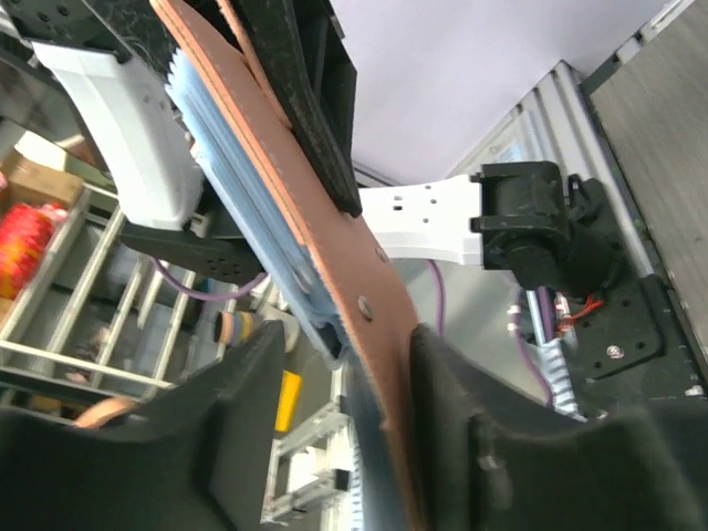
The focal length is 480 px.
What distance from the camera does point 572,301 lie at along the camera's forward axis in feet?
1.443

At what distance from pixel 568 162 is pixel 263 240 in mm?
509

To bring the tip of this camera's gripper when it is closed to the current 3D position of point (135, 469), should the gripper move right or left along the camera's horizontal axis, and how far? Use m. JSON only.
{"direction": "left", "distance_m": 0.020}

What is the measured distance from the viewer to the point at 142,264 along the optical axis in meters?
3.765

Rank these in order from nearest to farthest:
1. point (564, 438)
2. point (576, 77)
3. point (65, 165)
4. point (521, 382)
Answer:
point (564, 438) → point (521, 382) → point (576, 77) → point (65, 165)

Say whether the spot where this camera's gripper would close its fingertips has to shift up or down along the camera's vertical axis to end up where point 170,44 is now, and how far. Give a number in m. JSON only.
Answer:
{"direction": "up", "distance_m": 0.085}

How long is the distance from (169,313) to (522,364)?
11.904 feet

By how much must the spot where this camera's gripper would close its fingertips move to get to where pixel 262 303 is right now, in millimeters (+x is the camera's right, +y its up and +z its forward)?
(-695, -274, 3515)

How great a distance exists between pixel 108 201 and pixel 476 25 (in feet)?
13.045

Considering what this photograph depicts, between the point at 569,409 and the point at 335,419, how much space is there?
1.453 feet

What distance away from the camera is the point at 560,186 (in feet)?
1.250

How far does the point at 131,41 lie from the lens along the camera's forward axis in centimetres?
14.3

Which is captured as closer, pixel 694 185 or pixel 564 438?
pixel 564 438

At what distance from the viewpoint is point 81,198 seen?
3.758m

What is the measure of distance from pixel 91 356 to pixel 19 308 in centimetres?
56.8

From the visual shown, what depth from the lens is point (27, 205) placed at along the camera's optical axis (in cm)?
361.7

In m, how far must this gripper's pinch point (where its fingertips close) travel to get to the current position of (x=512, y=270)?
0.271

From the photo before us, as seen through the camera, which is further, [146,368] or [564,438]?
[146,368]

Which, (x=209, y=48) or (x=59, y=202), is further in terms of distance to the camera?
(x=59, y=202)

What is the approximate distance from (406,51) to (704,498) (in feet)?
2.118

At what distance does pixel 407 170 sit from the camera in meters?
0.766

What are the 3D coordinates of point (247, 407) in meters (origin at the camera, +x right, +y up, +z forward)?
(-0.022, -0.029, 0.098)

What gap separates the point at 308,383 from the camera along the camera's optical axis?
317.5 cm

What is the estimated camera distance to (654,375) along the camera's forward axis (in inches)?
14.22

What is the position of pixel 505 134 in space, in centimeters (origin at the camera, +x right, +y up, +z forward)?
(20.7, 17.9, 65.6)

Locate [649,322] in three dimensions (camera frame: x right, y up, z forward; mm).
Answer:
(233, -45, 373)

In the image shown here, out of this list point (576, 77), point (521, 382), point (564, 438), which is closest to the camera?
point (564, 438)
